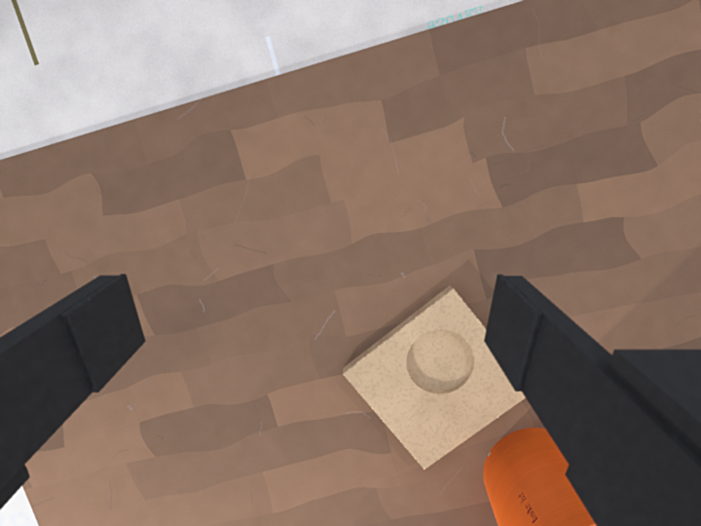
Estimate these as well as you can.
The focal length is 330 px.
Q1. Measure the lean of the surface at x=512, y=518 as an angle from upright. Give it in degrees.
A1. 2 deg

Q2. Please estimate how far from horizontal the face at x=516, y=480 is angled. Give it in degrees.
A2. 87 deg

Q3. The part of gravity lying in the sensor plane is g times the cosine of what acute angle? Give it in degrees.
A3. 83 deg

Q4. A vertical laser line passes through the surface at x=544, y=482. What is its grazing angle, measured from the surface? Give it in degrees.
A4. 2 deg

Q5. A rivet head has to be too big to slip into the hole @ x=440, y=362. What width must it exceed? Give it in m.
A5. 0.04 m

